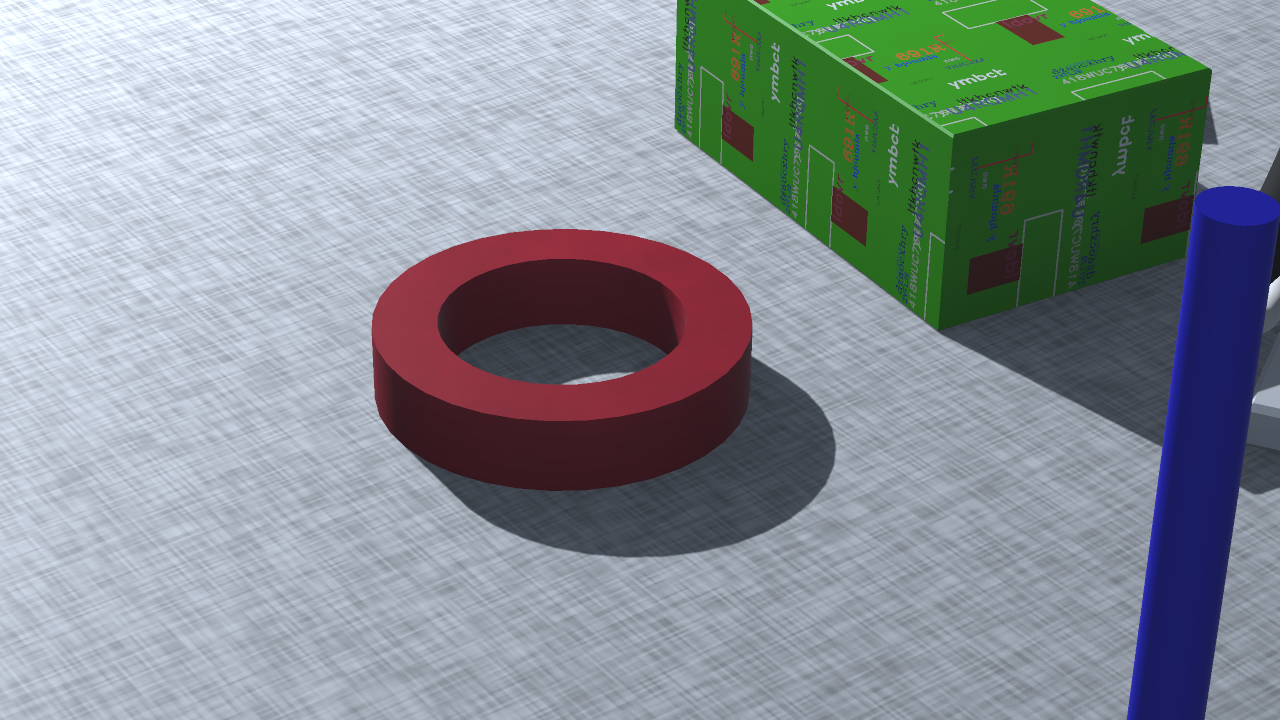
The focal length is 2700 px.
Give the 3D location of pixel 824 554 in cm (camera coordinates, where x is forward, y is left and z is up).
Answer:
(75.9, -5.2, -5.5)

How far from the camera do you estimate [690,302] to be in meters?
0.831

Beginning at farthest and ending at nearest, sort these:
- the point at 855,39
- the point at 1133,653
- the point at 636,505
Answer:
the point at 855,39, the point at 636,505, the point at 1133,653

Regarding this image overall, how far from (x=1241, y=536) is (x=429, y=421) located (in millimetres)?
236

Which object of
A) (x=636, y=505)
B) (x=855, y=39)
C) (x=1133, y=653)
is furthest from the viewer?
(x=855, y=39)

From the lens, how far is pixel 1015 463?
0.800 meters

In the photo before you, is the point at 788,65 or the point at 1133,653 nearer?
the point at 1133,653

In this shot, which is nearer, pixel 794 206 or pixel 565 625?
pixel 565 625

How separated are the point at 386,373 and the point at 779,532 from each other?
0.128 m

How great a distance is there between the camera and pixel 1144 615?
55.4cm

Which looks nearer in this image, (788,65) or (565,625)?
(565,625)

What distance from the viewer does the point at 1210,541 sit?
0.537 meters

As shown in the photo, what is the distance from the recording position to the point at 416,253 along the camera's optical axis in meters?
0.906

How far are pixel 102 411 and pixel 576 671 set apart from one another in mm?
193

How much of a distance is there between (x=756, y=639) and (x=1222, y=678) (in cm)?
12.3

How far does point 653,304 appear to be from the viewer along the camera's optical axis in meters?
0.849

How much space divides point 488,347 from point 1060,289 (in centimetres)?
18.9

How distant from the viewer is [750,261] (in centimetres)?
90.4

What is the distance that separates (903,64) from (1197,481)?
1.194 feet

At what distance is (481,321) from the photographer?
85.4cm

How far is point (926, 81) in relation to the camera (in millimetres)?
862

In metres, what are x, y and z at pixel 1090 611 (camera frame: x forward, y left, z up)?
(0.737, -0.123, -0.069)

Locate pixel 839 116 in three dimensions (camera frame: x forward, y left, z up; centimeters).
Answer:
(88.4, -6.5, 8.0)
